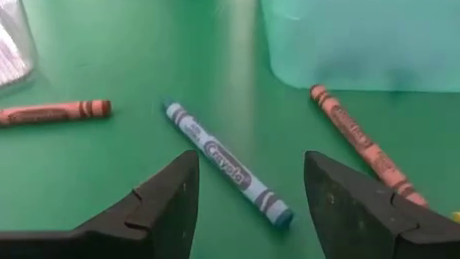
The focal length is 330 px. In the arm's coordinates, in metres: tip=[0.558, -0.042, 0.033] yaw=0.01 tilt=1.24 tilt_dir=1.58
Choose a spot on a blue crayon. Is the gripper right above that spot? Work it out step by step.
Blue crayon: pixel (230, 163)
Where the gripper would land: (248, 215)
Offset right in the picture: about -0.007 m
Offset up in the picture: about 0.020 m
Picture right, in the arm's axes = (cos(yaw), sin(yaw)) = (cos(0.01), sin(0.01)) = (1.000, 0.010)
Picture up, in the arm's axes = (-sin(yaw), cos(yaw)) = (-0.010, 1.000)
Move = offset right * picture right + offset up * picture up = -0.007 * (1.000, 0.010) + 0.020 * (-0.010, 1.000) = (-0.007, 0.020) m
New position = tip + move = (0.558, -0.042) + (-0.007, 0.020) = (0.551, -0.022) m
Distance to move = sqrt((-0.007)^2 + 0.020^2) = 0.021 m
Lined up (within 0.02 m)? 0.021 >= 0.02, so no
